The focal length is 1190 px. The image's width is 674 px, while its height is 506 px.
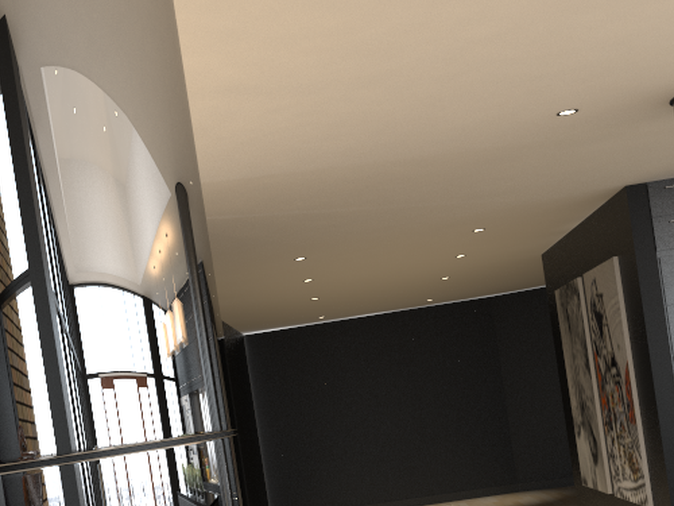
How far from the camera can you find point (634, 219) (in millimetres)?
8544

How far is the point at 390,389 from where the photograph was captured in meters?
16.6

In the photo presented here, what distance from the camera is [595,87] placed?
5543mm

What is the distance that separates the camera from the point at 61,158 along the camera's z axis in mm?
956

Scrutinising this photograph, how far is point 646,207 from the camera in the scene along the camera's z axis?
855 cm

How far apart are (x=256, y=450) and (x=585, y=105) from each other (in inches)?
420

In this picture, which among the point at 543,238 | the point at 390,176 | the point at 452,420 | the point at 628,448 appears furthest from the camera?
the point at 452,420

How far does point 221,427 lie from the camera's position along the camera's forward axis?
43.8 inches

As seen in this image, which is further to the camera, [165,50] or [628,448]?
[628,448]

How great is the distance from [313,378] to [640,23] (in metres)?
12.3

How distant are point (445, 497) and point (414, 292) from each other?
11.9ft

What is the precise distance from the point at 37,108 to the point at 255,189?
5618 mm

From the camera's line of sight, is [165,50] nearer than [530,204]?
Yes

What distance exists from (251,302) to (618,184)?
197 inches

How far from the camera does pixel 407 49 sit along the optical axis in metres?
4.48

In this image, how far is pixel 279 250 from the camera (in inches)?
354

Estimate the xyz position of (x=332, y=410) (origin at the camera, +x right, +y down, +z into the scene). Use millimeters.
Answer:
(-60, 2188, 16544)

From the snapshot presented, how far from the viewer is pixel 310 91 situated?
4.80 metres

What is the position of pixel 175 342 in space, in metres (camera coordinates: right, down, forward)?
(-0.14, 0.08, 1.04)

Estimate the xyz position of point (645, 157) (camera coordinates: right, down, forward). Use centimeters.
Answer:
(187, -56, 757)

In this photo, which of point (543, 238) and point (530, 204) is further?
point (543, 238)

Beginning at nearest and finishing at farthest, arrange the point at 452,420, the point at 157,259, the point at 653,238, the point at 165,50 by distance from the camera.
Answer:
1. the point at 157,259
2. the point at 165,50
3. the point at 653,238
4. the point at 452,420

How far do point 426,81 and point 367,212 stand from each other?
3.00 meters
